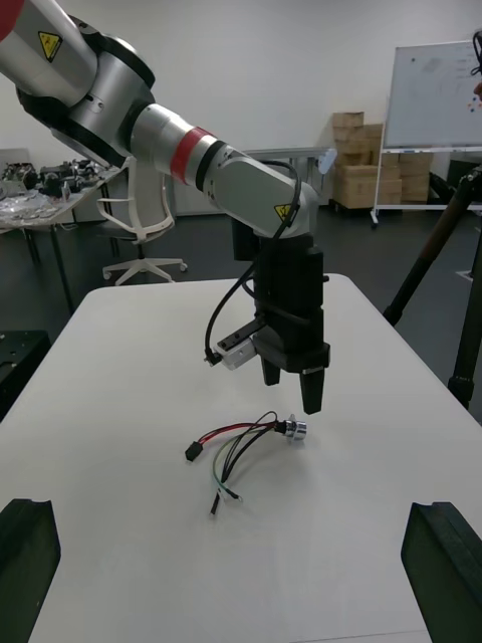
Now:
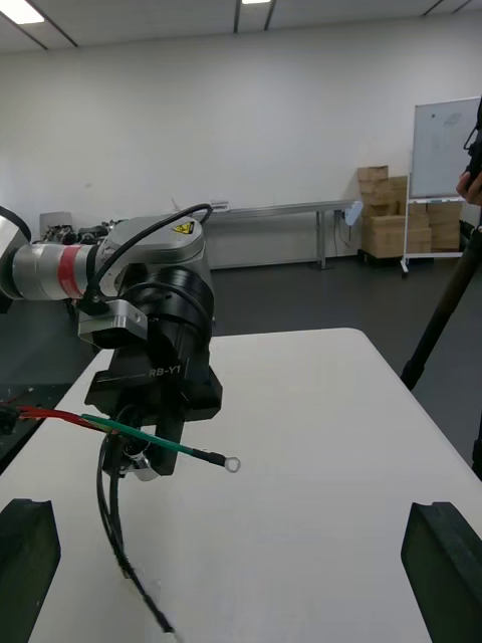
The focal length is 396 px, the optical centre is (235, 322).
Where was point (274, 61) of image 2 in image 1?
out of view
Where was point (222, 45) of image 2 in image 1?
out of view
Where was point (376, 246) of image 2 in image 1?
[347, 196]
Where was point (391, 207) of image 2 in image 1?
[364, 156]
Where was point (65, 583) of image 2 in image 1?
[98, 504]
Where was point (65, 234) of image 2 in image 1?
[26, 173]
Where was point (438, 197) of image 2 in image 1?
[411, 147]
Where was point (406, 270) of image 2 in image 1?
[376, 221]
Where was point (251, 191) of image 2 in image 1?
[223, 133]
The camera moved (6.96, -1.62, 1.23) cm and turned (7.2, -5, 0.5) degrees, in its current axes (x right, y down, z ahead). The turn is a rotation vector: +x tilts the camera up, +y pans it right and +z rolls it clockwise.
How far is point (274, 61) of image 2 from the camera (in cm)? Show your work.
Match in image 1: out of view, so can't triangulate
Depth by eye ≈ 460.2 cm
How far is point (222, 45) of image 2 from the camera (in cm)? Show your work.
Match in image 1: out of view, so can't triangulate
Depth by eye ≈ 457.1 cm
